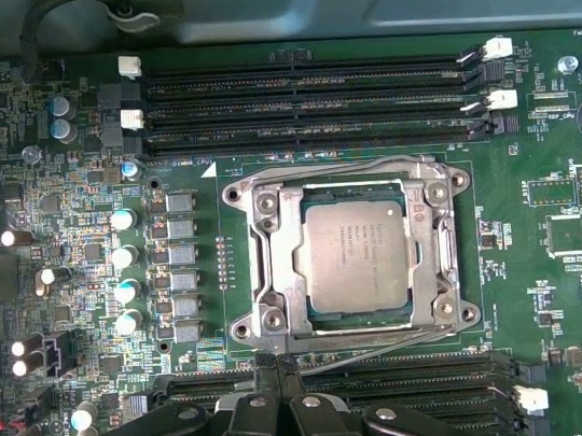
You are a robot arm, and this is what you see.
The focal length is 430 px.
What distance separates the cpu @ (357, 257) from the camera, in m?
Looks like 0.166 m.
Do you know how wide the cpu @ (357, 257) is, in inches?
I'd put it at 1.7 in.
